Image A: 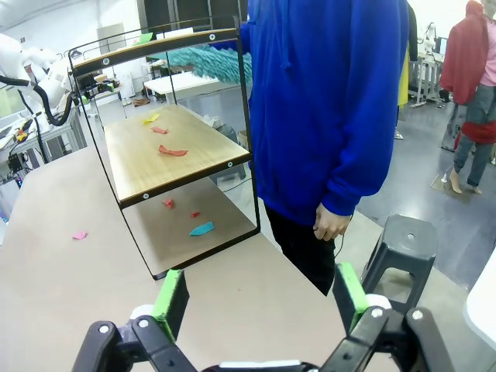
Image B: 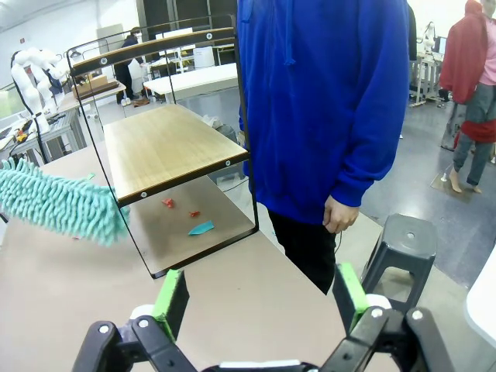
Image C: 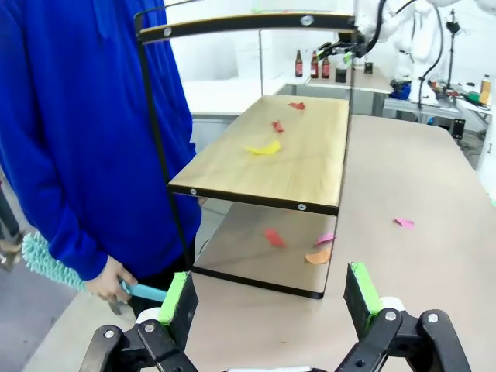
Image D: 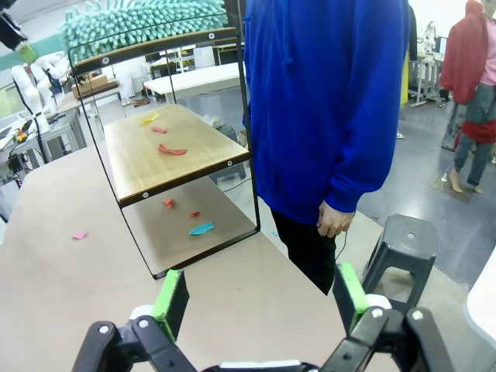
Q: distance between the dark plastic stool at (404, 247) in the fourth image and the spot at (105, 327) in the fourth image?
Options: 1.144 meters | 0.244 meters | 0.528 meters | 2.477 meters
1.144 meters

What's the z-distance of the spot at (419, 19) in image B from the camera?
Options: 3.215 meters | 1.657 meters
3.215 meters

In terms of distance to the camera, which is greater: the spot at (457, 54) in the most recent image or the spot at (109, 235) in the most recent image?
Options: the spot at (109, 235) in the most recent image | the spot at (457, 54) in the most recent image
the spot at (457, 54) in the most recent image

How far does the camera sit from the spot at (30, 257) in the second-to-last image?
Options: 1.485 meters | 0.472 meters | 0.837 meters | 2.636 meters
0.472 meters

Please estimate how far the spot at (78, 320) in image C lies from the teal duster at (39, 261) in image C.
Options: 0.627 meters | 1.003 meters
1.003 meters

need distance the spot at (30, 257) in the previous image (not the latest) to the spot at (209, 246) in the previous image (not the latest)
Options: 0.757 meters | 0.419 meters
0.419 meters

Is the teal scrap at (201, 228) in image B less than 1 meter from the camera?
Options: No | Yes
Yes

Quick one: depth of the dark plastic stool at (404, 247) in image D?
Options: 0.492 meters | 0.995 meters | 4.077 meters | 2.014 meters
0.995 meters

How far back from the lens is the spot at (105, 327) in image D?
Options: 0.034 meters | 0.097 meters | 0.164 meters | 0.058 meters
0.097 meters

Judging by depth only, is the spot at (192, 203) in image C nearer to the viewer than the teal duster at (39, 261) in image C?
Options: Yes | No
No

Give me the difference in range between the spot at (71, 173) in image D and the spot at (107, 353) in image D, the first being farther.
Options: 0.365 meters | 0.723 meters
0.723 meters

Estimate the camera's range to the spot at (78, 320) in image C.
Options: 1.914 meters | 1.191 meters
1.191 meters

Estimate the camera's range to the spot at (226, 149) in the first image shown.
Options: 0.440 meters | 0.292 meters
0.440 meters

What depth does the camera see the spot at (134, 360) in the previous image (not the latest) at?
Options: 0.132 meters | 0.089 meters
0.089 meters

